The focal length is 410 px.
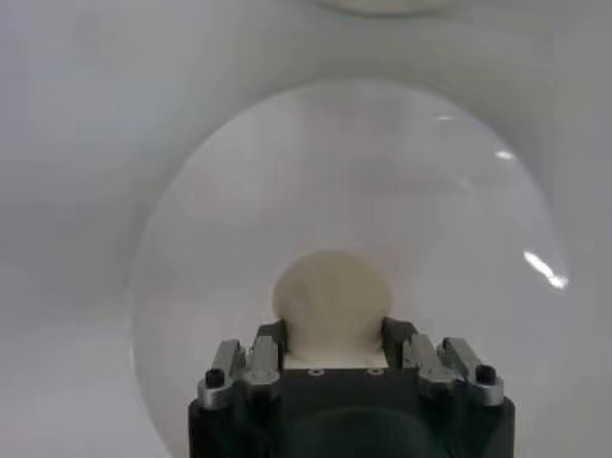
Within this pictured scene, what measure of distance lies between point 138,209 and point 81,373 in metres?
0.112

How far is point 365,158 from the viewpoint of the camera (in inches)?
11.59

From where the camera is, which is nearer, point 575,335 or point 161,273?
point 161,273

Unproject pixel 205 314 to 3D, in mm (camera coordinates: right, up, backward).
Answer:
(-67, -57, -275)

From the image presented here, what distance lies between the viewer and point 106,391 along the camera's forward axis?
0.268 meters

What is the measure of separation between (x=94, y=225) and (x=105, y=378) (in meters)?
0.100

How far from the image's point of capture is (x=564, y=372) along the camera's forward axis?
0.331 m

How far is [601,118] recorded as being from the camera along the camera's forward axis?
339 millimetres

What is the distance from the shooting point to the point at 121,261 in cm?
27.1

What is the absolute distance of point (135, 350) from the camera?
263 mm

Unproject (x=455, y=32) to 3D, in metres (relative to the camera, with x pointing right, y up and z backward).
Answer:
(0.116, 0.152, -0.316)

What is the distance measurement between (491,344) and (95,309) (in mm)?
290

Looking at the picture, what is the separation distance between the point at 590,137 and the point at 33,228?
42.5cm

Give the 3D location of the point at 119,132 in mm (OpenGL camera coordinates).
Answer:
(-122, 63, -272)

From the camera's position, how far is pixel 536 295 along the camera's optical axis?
1.051ft

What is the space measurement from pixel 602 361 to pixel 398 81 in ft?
0.956

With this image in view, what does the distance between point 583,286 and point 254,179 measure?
0.286 meters

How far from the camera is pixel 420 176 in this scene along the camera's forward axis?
0.303 metres

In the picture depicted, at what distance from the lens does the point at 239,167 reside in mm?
270

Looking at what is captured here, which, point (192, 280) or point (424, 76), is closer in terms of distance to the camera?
point (192, 280)

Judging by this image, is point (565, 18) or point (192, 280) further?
point (565, 18)
